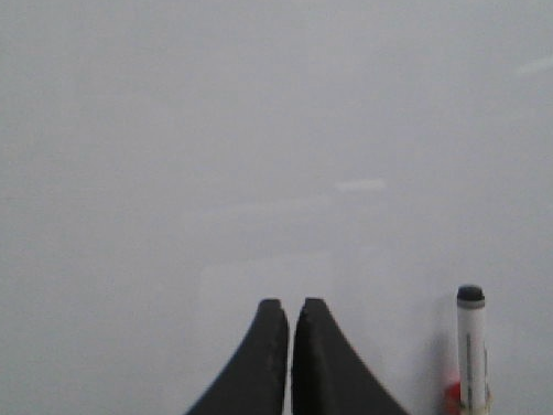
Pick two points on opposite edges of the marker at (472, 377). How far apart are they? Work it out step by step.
True span ≈ 1.5 cm
Edges: (460, 377), (488, 377)
Span in the image = 488 - 460 = 28 px
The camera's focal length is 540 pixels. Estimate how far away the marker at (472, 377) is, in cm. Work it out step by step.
Depth = focal length × true span / span in the image = 540 × 1.5 / 28 = 28.9 cm
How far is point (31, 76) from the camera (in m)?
0.24
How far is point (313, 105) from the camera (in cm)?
28.2
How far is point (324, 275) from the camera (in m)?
0.29
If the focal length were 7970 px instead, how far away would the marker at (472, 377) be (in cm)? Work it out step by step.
Depth = focal length × true span / span in the image = 7970 × 1.5 / 28 = 427.0 cm
